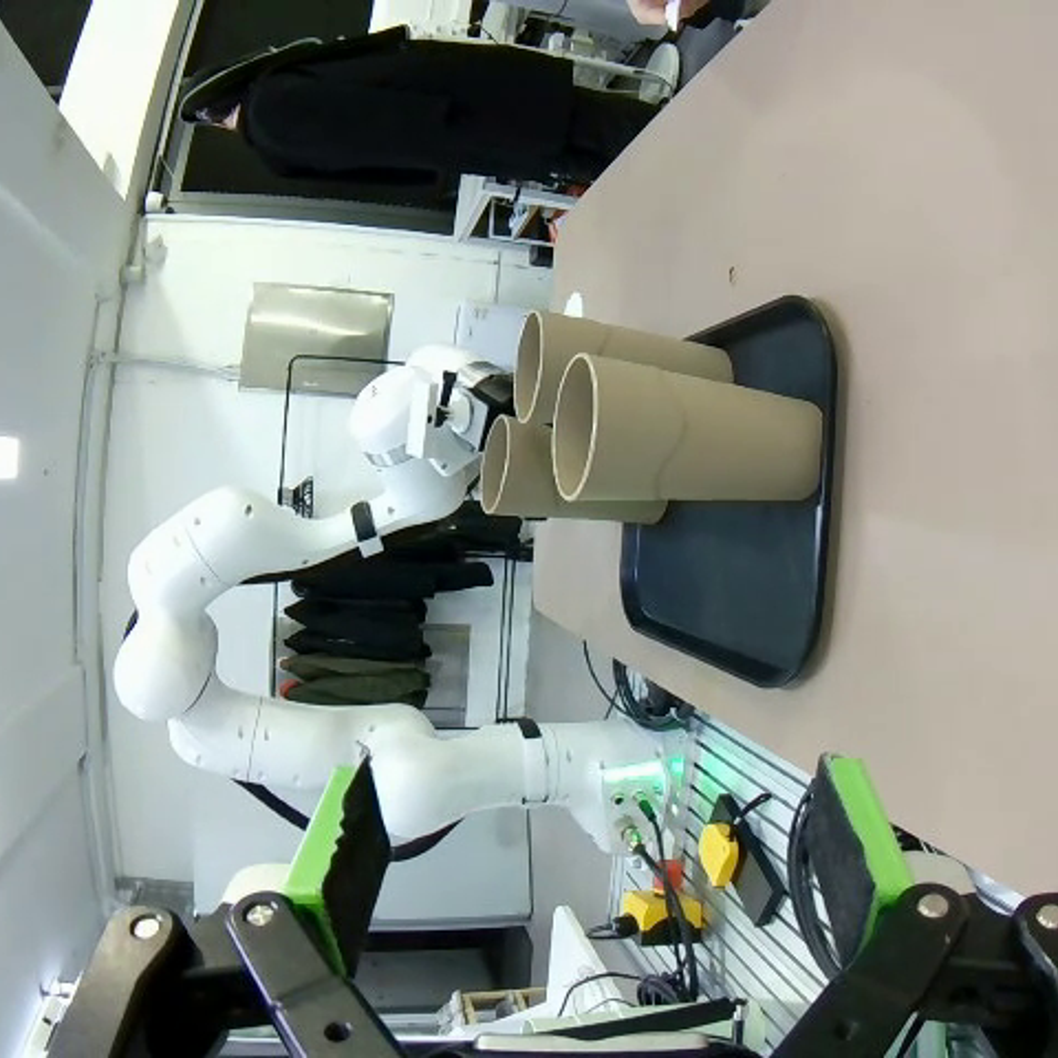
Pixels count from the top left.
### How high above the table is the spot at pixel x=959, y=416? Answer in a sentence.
Measured up from the table, the spot at pixel x=959, y=416 is at 0.0cm.

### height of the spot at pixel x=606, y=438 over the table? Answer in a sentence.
Relative to the table, the height of the spot at pixel x=606, y=438 is 15.3cm.

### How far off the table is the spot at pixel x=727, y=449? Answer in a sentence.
Measured up from the table, the spot at pixel x=727, y=449 is at 7.5cm.

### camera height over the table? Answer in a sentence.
The lens's height over the table is 28.9cm.

